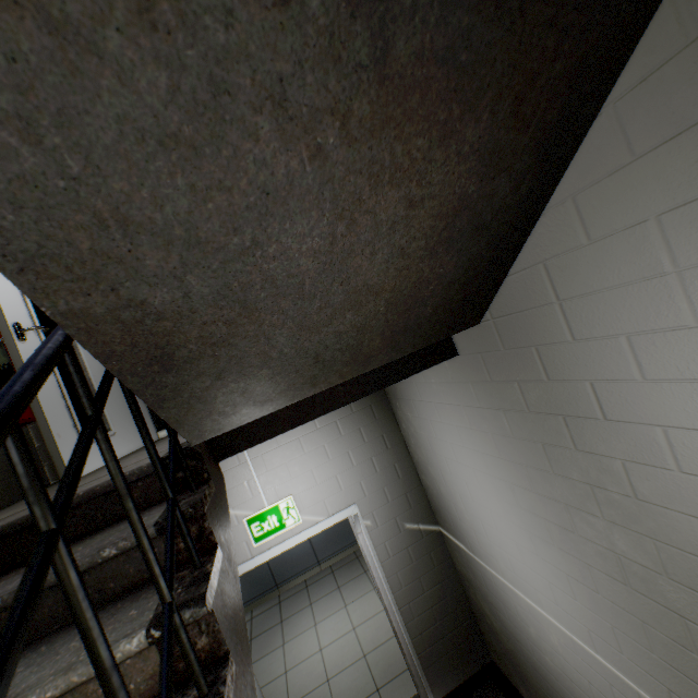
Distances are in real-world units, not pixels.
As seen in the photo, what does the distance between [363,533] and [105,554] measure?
2.41 metres

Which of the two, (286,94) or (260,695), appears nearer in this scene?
(286,94)

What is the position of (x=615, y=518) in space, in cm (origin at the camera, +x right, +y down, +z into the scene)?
(114, 73, 150)

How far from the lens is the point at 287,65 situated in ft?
1.90

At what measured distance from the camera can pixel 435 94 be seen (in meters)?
0.74

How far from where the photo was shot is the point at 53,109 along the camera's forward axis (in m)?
0.49

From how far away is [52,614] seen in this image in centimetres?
113

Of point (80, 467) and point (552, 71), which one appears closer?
point (80, 467)

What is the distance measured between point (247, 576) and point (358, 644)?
2509 millimetres

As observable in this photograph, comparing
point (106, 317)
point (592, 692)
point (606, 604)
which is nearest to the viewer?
point (106, 317)

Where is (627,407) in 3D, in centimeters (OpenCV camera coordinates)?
(101, 21, 126)

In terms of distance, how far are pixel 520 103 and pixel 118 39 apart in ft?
2.78

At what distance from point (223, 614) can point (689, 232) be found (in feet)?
5.53

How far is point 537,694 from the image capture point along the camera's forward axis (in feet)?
9.70

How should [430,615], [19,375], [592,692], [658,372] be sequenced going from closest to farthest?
[19,375] < [658,372] < [592,692] < [430,615]

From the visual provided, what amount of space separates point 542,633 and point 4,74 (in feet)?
11.8

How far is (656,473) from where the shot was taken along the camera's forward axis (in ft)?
4.12

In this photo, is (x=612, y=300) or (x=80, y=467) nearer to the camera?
(x=80, y=467)

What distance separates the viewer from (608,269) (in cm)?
115

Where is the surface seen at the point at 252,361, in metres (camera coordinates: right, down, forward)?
(-0.33, 0.04, 1.18)

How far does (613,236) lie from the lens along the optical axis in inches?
43.1

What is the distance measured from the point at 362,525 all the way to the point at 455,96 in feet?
11.7

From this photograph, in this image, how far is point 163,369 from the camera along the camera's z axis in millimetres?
1012
